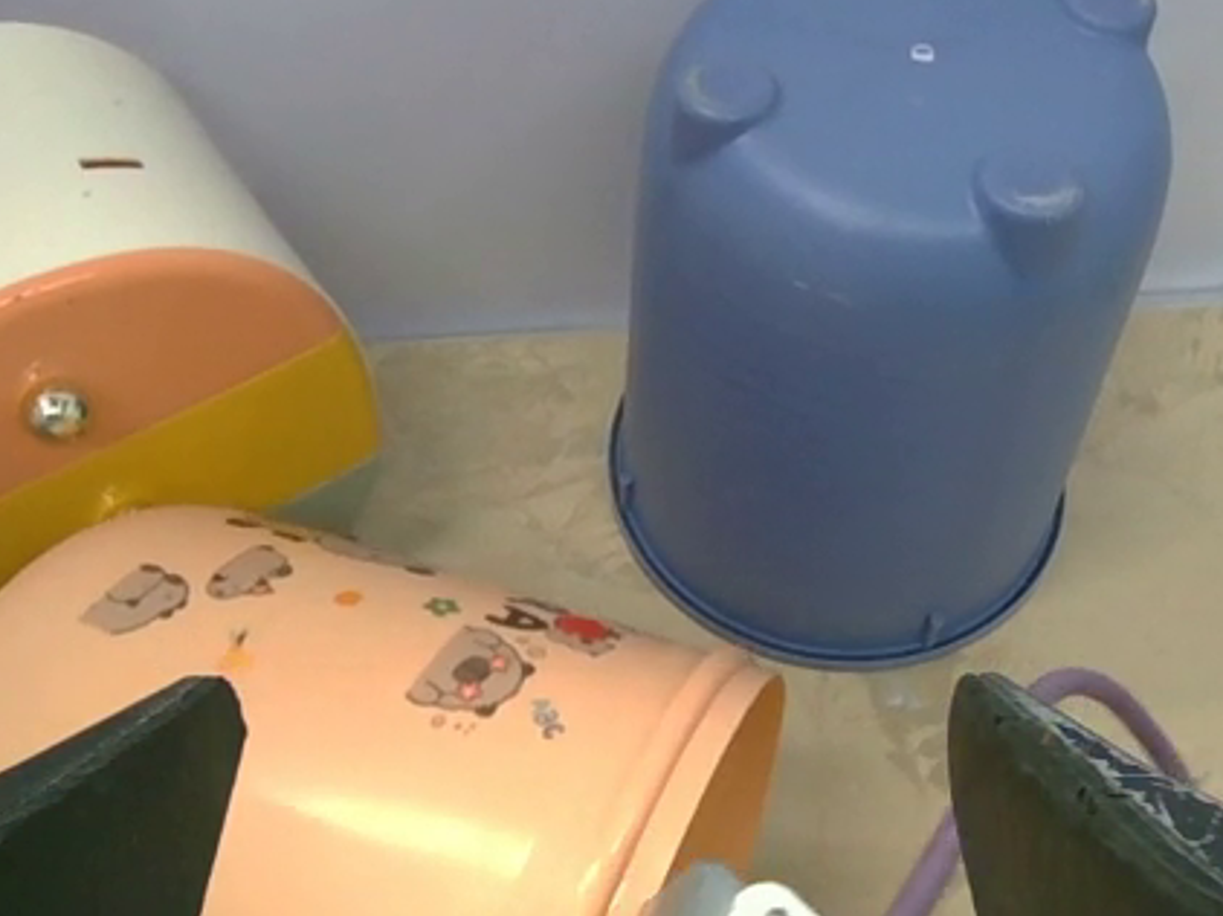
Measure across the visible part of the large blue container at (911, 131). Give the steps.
Physical size ≈ 19.2 cm
Edge pixels: (635, 232), (1108, 359)
Size in the image = sqrt((1108 - 635)^2 + (359 - 232)^2) = 490 px
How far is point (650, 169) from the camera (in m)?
0.479
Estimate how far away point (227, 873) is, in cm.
33.8
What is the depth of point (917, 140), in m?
0.428
